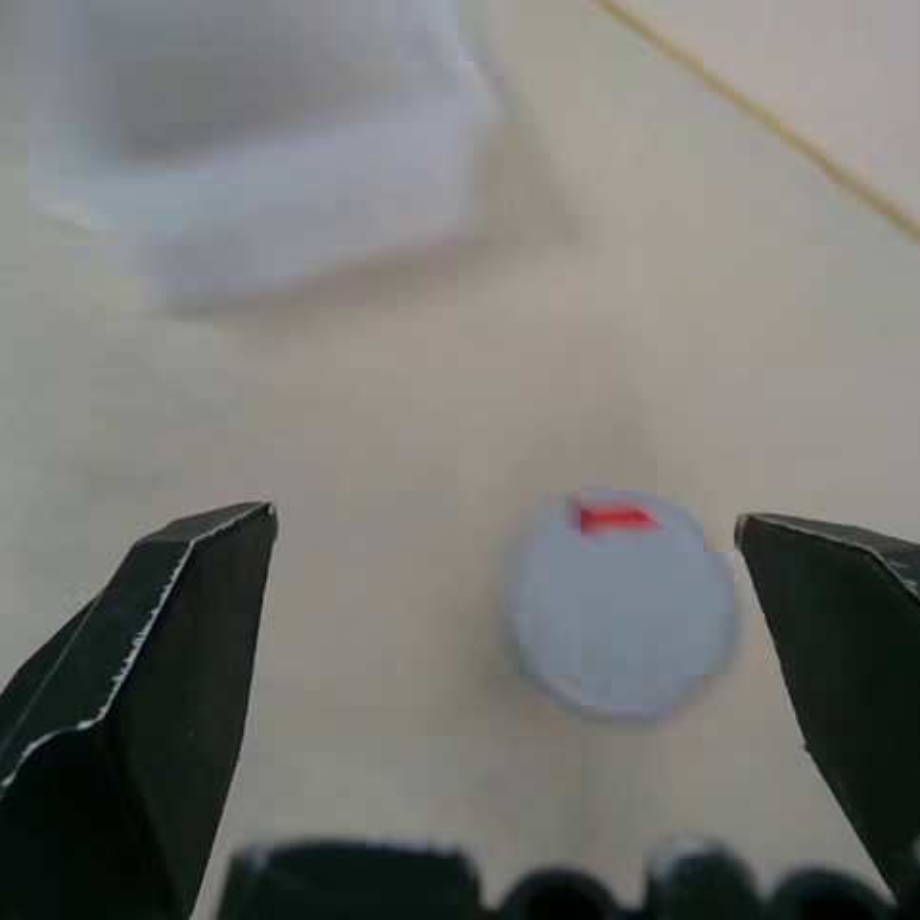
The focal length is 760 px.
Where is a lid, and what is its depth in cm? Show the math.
Position in the image: (620, 604)
Edges: (621, 491), (621, 717)
Size in the image = 717 - 491 = 226 px
Actual size ≈ 5.1 cm
Depth = focal length · actual size / size in the image = 760 · 5.1 / 226 = 17.2 cm
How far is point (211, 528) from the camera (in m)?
0.081
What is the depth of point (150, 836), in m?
0.063
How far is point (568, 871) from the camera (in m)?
0.062
